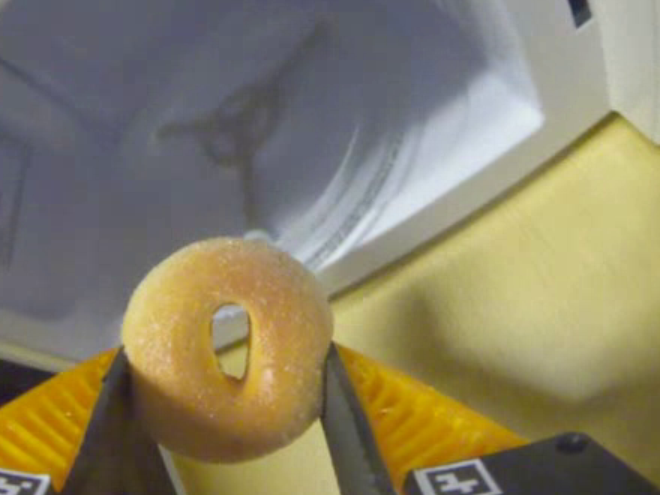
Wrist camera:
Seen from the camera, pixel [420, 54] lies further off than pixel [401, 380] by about 11.3 centimeters.
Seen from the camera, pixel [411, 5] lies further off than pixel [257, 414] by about 11.9 centimeters.
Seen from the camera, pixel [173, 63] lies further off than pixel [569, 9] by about 18.7 centimeters.
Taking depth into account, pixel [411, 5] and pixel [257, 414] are 25.0 centimeters apart.
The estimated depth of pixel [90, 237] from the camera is 30.1 centimeters.
